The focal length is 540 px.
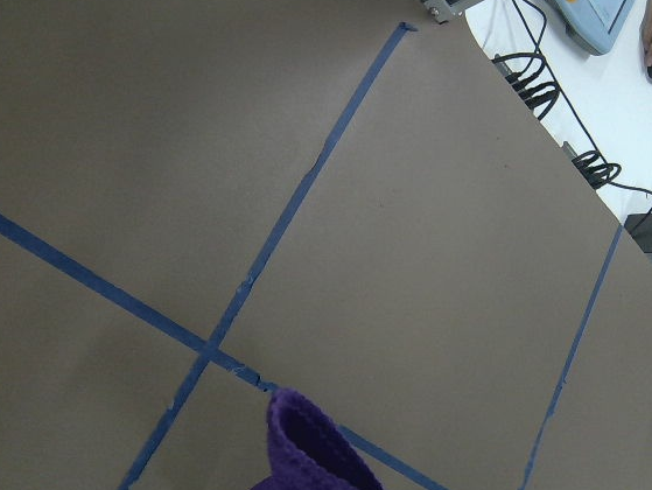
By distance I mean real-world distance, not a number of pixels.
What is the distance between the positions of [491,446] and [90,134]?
1.562 feet

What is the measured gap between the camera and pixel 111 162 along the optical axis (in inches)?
14.28

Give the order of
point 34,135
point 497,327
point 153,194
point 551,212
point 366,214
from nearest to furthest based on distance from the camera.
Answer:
point 34,135
point 153,194
point 366,214
point 497,327
point 551,212

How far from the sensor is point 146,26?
0.377 m

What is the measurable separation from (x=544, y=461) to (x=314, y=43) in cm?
50.5

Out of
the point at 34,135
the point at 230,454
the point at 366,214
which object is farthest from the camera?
the point at 366,214

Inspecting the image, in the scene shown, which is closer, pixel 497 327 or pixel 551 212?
pixel 497 327

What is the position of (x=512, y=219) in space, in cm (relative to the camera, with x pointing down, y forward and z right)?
(-2.7, 58.4, 20.0)

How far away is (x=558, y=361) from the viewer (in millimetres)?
623

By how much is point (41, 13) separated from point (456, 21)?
14.73 inches

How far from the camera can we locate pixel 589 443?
65.3 cm

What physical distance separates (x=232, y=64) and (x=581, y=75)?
61.8 cm

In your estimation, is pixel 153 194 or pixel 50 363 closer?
pixel 50 363

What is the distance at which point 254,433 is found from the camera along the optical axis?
416 mm

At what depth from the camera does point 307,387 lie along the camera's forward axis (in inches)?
17.41

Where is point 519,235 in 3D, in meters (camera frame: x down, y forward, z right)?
(-0.011, 0.589, 0.209)

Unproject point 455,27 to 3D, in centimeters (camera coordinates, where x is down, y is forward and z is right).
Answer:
(-21.5, 53.9, 12.8)

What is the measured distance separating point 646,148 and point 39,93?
924 millimetres

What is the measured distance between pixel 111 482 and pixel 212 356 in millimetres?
104

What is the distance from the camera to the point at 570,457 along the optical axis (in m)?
0.633

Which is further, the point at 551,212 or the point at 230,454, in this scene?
the point at 551,212

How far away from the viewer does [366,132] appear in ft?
1.572

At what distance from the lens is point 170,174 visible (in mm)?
384
